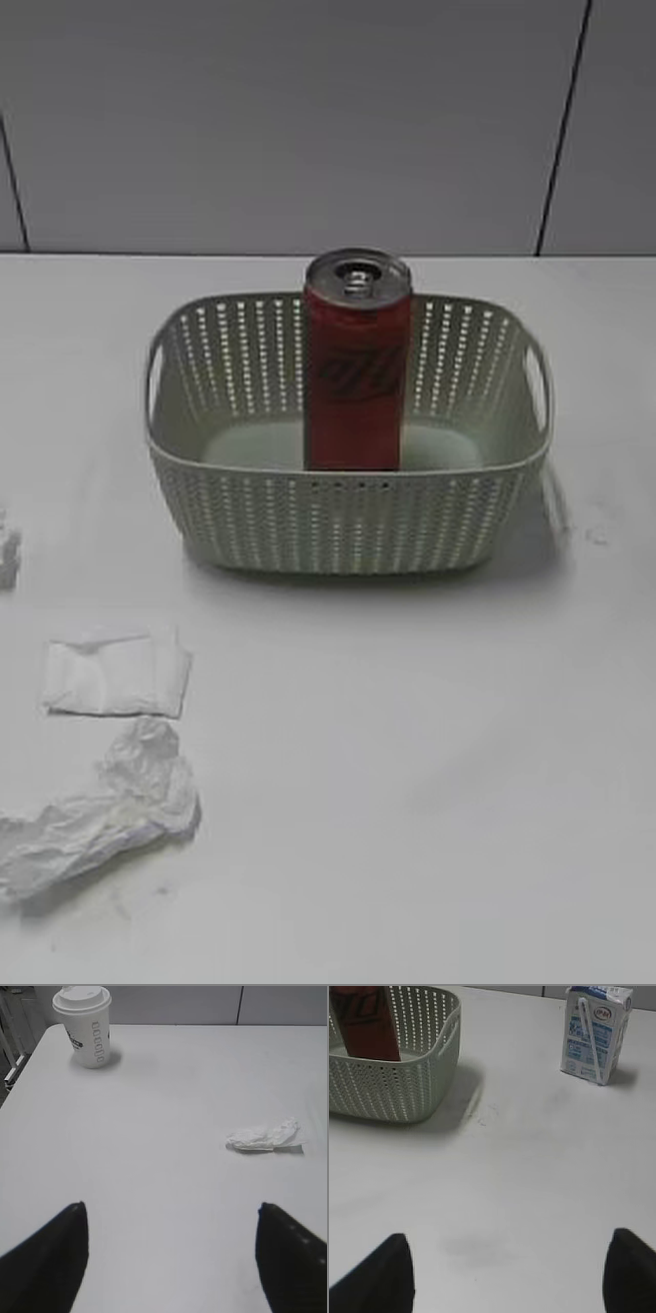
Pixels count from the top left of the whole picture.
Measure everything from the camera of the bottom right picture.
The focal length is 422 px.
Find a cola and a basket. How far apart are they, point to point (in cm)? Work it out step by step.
Cola: pixel (365, 1025), depth ~ 41.4 cm
Basket: pixel (368, 1084), depth ~ 39.6 cm
Offset across the image ~ 6.2 cm
Depth offset = 41.4 - 39.6 = 1.8 cm
Distance = sqrt(offset across the image**2 + depth offset**2) = sqrt(6.2**2 + 1.8**2) = 6.5 cm
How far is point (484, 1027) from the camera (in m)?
0.591
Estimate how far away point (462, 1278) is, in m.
0.341
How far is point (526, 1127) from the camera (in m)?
0.461
